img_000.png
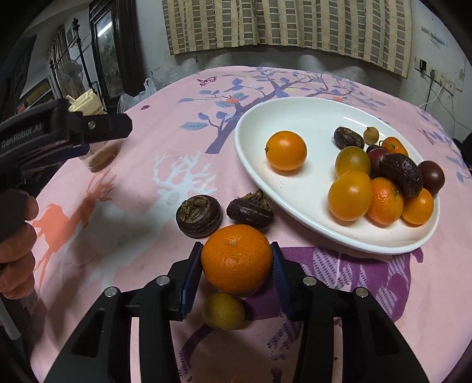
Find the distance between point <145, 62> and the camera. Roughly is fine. 1057 millimetres.
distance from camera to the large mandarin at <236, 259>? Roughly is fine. 98 millimetres.
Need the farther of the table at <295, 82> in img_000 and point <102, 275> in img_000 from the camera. The table at <295, 82> in img_000.
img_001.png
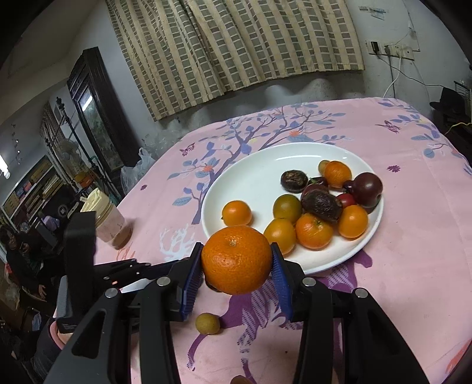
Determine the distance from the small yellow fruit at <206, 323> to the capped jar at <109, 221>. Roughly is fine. 282 millimetres.
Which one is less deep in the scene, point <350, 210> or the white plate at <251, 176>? Point <350, 210>.
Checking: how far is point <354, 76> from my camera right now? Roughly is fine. 667 millimetres.
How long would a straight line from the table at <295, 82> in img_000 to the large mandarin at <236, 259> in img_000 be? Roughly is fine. 461 millimetres.
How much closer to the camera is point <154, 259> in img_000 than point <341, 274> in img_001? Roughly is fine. 21 millimetres.
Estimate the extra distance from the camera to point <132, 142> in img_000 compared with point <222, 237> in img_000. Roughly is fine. 153 millimetres.
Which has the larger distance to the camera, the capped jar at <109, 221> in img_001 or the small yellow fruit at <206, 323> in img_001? The capped jar.
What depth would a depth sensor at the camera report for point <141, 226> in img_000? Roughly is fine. 157 millimetres.
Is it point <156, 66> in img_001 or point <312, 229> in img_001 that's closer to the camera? Point <312, 229> in img_001.
